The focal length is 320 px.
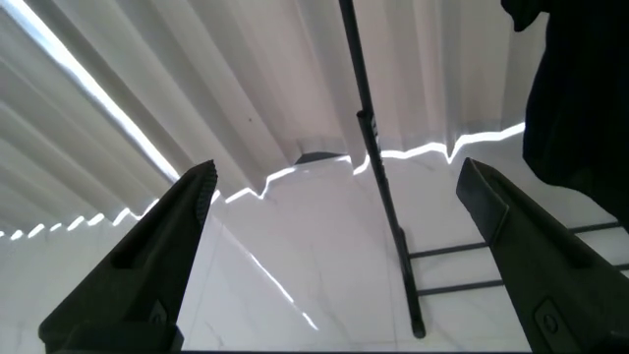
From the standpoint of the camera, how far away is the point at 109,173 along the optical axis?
1.68 meters

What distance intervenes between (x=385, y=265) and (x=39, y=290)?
189.4 centimetres

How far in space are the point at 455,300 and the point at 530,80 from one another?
0.98 m

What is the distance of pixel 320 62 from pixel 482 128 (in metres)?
0.86

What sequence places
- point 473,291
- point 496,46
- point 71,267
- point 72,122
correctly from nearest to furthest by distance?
point 473,291 < point 496,46 < point 72,122 < point 71,267

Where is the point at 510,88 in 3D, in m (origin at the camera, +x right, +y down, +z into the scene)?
(0.871, -0.399, 1.389)

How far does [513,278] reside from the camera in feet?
0.53

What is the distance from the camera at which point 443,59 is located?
50.09 inches

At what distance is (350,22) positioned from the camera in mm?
517

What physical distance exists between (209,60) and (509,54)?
1.21 meters

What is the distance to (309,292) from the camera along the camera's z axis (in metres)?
1.27

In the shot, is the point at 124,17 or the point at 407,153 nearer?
the point at 124,17

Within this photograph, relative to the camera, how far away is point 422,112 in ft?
4.95

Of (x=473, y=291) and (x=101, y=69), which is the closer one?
(x=473, y=291)

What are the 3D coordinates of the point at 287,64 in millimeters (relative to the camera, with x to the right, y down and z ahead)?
(-105, -488, 1348)

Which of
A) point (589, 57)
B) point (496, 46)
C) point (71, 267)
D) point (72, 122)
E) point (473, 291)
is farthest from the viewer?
point (71, 267)

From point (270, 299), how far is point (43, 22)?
1.32m

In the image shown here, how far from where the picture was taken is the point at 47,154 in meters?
1.56

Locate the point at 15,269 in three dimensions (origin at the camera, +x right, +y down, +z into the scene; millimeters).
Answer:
(-1813, 550, 1925)

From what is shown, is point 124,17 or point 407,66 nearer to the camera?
point 124,17

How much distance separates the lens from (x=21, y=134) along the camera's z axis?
1461mm

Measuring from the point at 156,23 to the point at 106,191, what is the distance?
107.8 cm

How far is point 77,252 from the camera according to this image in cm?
185.5
